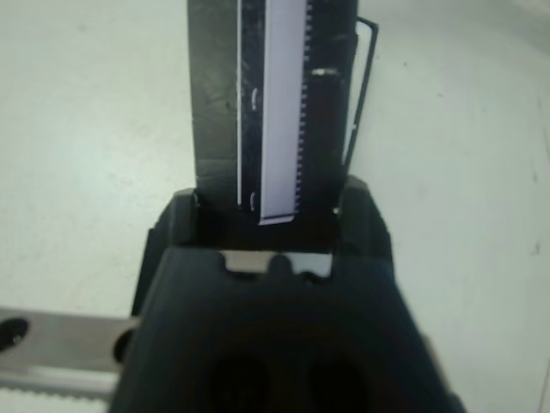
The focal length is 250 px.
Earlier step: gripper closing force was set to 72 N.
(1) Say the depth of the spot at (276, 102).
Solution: 87mm
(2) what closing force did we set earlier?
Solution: The closing force was set to 72 N.
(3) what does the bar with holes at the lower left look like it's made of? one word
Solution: Metal
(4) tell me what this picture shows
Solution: A black gripper is over a dark object with a pale strip and a row of small tick-like marks, on a whitish surface, with a toothed metal rail at the lower left.
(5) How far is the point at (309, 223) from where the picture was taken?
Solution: 100mm
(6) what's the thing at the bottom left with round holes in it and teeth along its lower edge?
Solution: a toothed metal rail
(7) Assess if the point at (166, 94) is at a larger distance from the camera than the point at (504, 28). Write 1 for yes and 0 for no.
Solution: 0
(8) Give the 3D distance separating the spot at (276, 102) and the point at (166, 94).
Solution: 98mm
